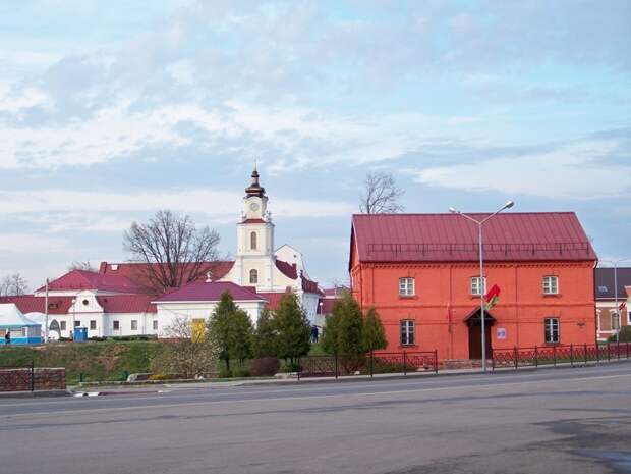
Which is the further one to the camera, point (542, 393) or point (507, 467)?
point (542, 393)

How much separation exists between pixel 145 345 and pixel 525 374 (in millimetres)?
38144

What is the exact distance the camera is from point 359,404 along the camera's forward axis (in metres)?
23.6

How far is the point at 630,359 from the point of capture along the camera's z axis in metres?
52.4

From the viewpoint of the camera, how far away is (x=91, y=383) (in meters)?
43.5

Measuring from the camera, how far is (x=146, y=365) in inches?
2586

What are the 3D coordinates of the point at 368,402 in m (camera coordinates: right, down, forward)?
(1.42, 4.37, 24.34)

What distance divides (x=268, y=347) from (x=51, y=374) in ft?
59.1

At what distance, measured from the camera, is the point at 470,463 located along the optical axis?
487 inches

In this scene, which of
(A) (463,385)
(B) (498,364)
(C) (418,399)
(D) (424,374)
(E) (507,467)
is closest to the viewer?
(E) (507,467)

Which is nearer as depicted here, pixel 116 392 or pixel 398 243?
pixel 116 392

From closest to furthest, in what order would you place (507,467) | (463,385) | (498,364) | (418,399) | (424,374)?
(507,467) < (418,399) < (463,385) < (424,374) < (498,364)

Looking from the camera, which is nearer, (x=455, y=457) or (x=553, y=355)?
(x=455, y=457)

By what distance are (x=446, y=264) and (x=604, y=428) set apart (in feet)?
130

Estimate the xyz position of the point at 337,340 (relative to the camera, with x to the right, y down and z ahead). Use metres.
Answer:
(1.09, 5.17, 45.75)

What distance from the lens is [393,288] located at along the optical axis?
2176 inches

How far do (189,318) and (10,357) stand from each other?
14521 mm

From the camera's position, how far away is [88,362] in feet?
223

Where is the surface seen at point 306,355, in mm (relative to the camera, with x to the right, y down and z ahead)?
(-484, 6601, 51375)

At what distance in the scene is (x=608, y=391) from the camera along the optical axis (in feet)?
82.9

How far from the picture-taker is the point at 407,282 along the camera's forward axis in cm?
5547

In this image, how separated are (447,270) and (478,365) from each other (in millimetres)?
7623

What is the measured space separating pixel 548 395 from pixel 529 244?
32603mm
